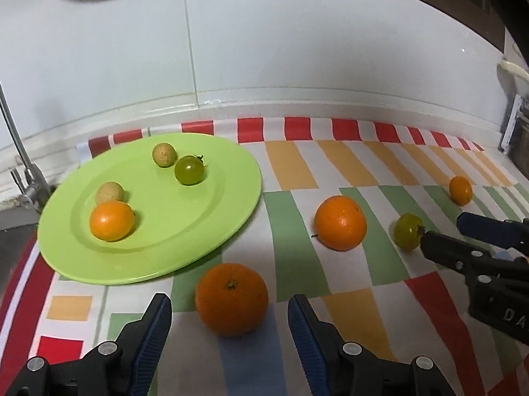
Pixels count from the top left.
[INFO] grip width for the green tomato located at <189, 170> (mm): 28
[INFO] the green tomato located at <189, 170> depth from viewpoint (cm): 23.1
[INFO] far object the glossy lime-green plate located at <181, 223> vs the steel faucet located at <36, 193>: steel faucet
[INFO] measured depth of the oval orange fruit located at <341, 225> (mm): 162
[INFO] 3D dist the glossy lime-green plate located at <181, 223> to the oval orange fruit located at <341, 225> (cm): 12.2
